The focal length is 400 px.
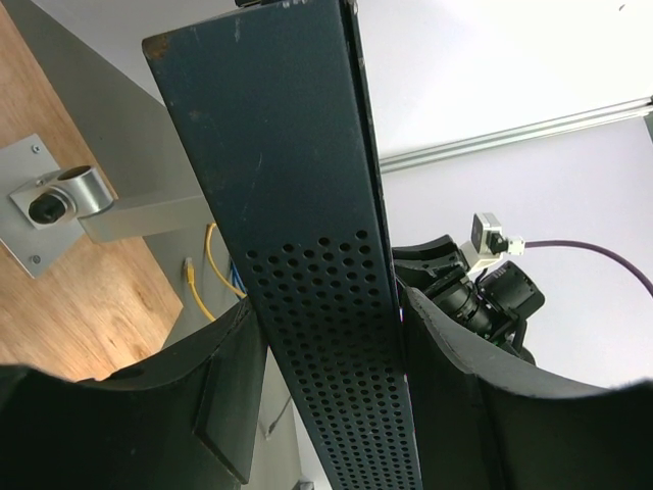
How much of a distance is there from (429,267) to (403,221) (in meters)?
0.513

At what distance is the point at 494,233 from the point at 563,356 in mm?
621

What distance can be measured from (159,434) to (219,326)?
0.151 feet

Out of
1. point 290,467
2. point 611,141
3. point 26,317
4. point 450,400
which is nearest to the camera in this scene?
point 450,400

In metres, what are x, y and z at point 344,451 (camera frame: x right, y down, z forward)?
(0.005, 0.084, 0.162)

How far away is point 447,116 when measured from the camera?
0.853 meters

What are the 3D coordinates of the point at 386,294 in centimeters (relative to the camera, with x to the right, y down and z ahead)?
(1.6, 1.4, 11.7)

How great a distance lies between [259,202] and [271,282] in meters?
0.026

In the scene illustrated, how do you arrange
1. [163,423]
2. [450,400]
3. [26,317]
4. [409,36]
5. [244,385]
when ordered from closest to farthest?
[163,423] < [450,400] < [244,385] < [26,317] < [409,36]

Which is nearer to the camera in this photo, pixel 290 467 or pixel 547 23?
pixel 547 23

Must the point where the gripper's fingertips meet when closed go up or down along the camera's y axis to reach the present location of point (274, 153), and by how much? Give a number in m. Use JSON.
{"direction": "up", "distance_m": 0.041}

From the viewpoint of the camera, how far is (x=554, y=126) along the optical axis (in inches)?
36.63

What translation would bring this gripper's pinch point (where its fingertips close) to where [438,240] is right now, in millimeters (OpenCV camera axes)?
(141, -26, 382)

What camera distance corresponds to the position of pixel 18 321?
0.321m

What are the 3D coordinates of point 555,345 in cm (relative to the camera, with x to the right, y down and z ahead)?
(52.0, 23.2, 91.7)

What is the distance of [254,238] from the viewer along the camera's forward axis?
107mm

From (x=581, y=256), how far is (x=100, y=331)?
0.978 metres

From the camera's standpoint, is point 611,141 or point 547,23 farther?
point 611,141

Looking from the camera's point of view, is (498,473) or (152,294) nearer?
(498,473)

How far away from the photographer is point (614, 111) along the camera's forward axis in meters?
0.905

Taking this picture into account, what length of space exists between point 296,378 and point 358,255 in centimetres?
5.6

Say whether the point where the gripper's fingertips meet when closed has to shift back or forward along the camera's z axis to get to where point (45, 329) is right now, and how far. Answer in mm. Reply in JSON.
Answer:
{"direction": "forward", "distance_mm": 193}

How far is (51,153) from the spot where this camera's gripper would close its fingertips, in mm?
374

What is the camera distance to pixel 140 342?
456 millimetres

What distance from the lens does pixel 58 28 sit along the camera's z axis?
0.435m

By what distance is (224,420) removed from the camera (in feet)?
0.300

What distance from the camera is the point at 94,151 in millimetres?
452
